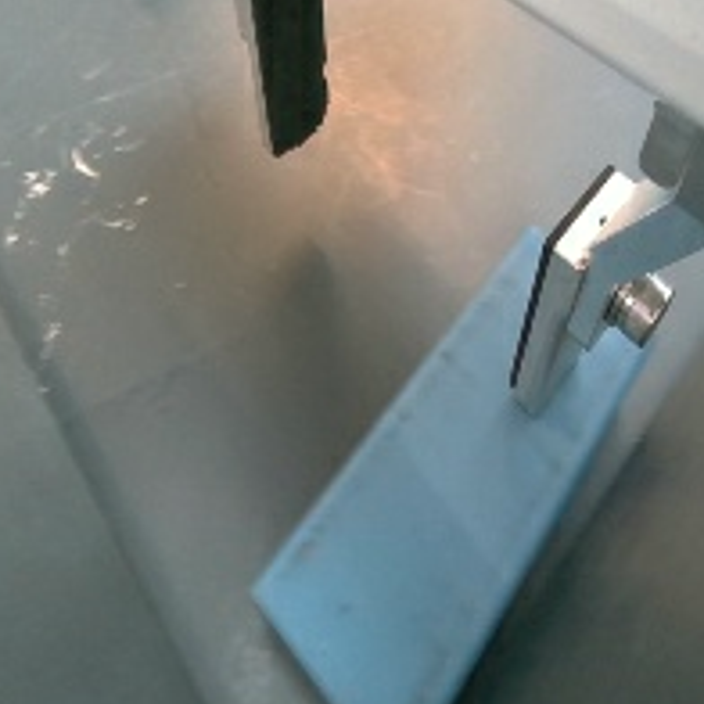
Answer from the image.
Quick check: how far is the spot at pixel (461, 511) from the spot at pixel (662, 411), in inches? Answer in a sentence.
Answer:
Measured point to point, the spot at pixel (461, 511) and the spot at pixel (662, 411) are 2.6 in apart.
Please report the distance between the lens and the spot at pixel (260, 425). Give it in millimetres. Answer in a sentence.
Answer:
From the viewpoint of this photo, the spot at pixel (260, 425) is 156 mm away.
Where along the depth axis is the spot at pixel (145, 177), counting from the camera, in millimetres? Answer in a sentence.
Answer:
From the lens, the spot at pixel (145, 177) is about 193 mm away.
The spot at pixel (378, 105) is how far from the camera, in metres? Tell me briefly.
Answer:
The depth of the spot at pixel (378, 105) is 0.206 m.
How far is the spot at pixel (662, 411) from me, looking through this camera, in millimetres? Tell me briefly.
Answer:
The spot at pixel (662, 411) sits 146 mm from the camera.
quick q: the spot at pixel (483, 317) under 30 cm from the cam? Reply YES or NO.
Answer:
YES.
